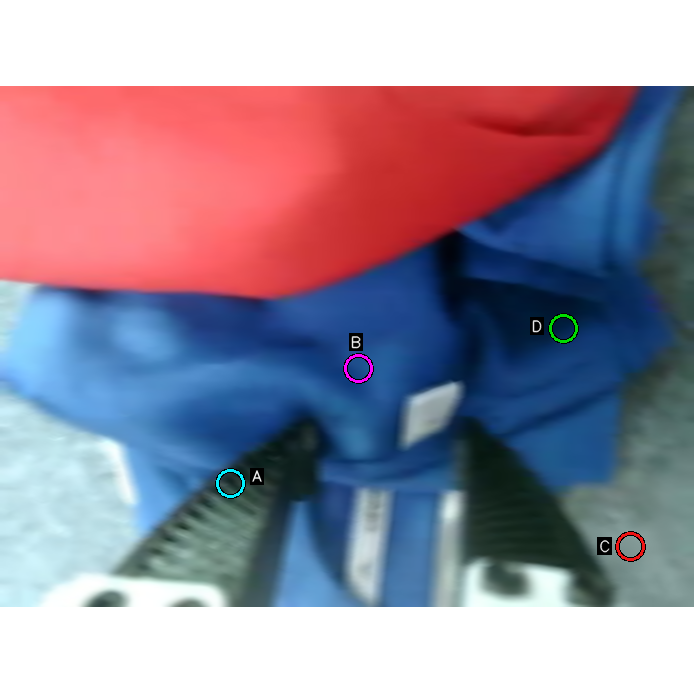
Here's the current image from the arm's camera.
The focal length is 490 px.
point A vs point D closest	point A
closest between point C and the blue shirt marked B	the blue shirt marked B
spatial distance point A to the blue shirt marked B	39 mm
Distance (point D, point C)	73 mm
